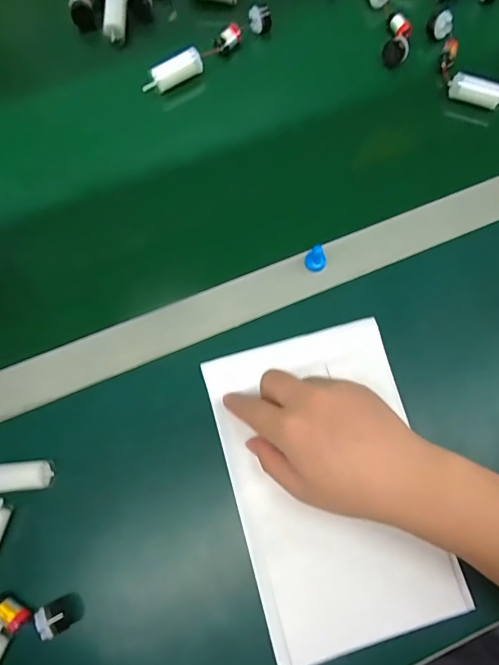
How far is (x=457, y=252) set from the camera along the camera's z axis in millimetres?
391

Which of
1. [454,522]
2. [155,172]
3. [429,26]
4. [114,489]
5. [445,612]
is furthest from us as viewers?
[155,172]

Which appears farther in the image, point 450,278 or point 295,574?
point 450,278

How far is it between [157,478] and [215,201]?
0.400 meters

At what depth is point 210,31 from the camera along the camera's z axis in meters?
0.545

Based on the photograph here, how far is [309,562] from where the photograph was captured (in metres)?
0.324

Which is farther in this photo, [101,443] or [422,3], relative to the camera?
[422,3]

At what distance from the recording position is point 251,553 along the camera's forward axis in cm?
32.7

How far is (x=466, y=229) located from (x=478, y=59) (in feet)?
0.965

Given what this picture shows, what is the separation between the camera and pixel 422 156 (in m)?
0.565

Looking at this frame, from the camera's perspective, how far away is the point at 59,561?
34.9cm

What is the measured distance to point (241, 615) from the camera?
1.029ft

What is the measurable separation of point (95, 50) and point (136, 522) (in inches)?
20.05

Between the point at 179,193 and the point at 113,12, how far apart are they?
188mm

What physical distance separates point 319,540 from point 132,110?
523 mm

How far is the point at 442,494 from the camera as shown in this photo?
0.256 m

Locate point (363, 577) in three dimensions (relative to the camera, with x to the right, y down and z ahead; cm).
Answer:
(8.6, 18.4, 31.6)

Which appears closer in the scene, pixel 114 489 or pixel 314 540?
pixel 314 540

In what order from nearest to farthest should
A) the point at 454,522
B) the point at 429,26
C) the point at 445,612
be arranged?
1. the point at 454,522
2. the point at 445,612
3. the point at 429,26

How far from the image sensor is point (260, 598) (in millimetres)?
316

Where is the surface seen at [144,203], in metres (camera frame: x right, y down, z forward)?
(-0.133, -0.163, 0.619)

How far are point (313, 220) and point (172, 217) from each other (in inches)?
7.48

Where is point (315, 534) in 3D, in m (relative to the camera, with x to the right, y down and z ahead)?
(0.051, 0.156, 0.330)
